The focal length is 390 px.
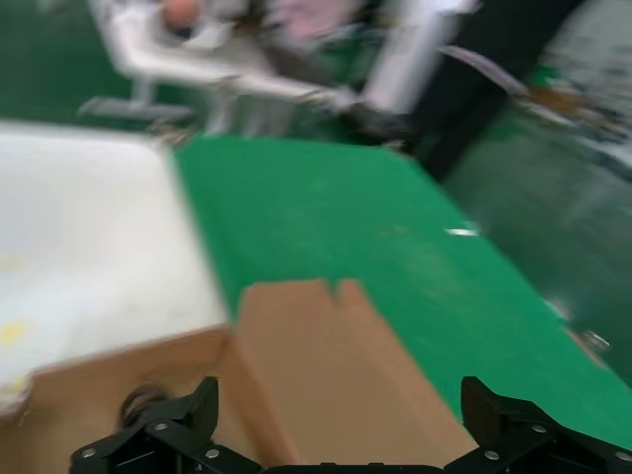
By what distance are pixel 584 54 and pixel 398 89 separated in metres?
5.339

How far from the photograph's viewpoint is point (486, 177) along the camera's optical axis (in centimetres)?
301.8

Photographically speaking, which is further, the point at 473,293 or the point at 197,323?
the point at 473,293

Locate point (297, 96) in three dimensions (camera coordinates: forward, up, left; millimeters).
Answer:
(1170, 431, 61)

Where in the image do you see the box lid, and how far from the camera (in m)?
(326, 375), 0.416 m

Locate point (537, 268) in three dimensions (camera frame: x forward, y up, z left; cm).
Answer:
(220.8, -16.9, -126.3)

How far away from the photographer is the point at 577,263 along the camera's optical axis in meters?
2.435

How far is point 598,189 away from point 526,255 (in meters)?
2.267

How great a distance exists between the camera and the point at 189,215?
568 mm

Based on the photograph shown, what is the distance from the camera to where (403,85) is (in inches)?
83.04

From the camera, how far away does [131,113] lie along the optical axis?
1.582 metres

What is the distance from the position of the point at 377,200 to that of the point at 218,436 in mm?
531

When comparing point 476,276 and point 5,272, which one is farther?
point 476,276

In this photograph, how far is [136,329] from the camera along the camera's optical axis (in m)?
0.415

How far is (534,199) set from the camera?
3000 mm

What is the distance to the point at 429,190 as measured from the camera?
2.927 feet

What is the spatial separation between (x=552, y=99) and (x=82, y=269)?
22.702ft

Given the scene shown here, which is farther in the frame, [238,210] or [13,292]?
[238,210]
